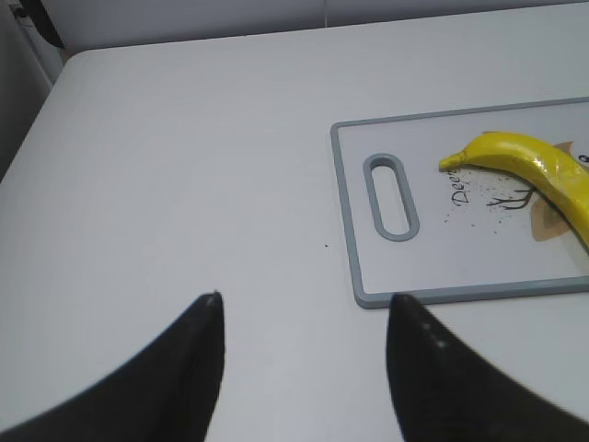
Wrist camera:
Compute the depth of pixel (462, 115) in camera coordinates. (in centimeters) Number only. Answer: 50.5
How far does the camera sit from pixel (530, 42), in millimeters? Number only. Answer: 583
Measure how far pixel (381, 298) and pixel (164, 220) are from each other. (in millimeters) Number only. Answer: 226
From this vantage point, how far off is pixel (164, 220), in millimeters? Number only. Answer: 451
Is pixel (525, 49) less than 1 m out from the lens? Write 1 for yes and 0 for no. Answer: 1
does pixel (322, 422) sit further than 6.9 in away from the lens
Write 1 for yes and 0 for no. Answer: 1
